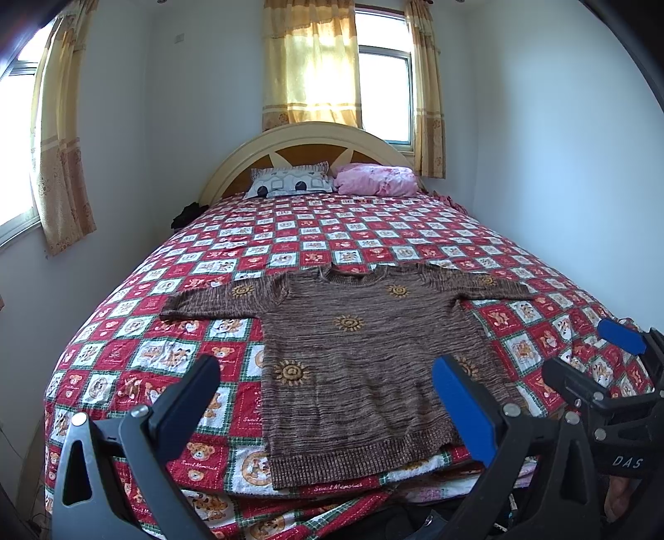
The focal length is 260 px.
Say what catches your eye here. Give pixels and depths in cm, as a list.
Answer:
- bed [332,233]: 96.3 cm
- checked quilt [137,353]: 39.3 cm

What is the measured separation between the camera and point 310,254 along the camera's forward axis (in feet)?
2.50

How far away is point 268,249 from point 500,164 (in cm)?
213.5

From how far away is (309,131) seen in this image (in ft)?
5.71

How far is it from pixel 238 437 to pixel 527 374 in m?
0.48

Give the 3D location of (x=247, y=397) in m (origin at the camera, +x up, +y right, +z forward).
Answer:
(-0.169, -0.114, 0.338)

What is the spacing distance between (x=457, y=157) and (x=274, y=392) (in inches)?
96.93

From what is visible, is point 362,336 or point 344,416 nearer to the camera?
point 344,416

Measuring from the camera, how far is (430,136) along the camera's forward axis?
1759 millimetres

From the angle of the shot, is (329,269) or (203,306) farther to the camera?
(329,269)

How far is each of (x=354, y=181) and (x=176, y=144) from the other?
1554 mm

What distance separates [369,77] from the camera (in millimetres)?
1614

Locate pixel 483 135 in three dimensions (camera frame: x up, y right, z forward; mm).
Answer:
(1397, 1501, 1749)

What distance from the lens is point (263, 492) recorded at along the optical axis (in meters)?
0.22

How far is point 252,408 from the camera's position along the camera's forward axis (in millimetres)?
321

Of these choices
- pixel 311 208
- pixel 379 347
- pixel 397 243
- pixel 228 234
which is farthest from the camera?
pixel 311 208

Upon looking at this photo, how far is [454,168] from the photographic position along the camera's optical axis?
1978 mm

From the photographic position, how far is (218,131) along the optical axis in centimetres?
168.9
